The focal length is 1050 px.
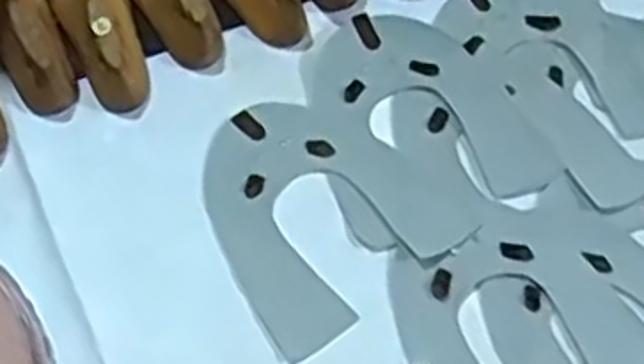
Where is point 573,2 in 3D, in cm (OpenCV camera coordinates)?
(19.0, -13.5, 79.4)

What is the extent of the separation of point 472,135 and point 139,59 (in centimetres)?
23.6

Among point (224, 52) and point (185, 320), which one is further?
point (224, 52)

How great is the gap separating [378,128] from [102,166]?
0.19m

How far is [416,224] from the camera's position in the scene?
2.262 feet

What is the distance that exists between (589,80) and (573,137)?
5.0cm

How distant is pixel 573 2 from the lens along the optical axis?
79.4 cm

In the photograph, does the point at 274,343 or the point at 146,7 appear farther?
the point at 146,7

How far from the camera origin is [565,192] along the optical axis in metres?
0.71

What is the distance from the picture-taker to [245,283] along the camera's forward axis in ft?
2.16

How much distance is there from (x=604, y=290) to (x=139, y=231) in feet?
0.98

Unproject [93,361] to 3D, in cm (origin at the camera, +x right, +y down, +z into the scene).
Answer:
(-13.7, 10.7, 62.5)

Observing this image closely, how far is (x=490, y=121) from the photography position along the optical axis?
2.396 feet

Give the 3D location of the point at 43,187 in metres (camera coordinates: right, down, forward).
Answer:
(-0.184, 0.004, 0.682)

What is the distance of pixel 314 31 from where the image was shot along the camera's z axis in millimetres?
771

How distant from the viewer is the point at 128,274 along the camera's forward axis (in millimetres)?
655

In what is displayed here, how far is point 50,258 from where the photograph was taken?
655 mm

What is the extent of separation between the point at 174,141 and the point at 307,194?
99mm

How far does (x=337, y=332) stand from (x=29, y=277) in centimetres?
19.5

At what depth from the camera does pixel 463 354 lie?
2.111 feet

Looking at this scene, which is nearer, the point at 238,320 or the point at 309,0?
the point at 238,320
